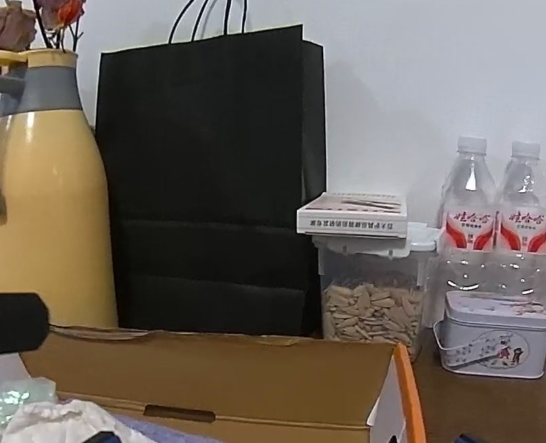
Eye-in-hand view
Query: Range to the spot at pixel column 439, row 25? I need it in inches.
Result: 20.9 inches
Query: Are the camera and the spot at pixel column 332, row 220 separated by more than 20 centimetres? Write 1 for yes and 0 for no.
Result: 1
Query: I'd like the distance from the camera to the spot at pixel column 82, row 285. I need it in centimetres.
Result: 45.3 centimetres
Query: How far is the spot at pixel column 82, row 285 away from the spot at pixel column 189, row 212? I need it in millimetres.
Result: 137 millimetres
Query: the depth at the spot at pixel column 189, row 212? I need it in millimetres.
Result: 528 millimetres
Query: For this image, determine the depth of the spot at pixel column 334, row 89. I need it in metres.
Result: 0.577 metres
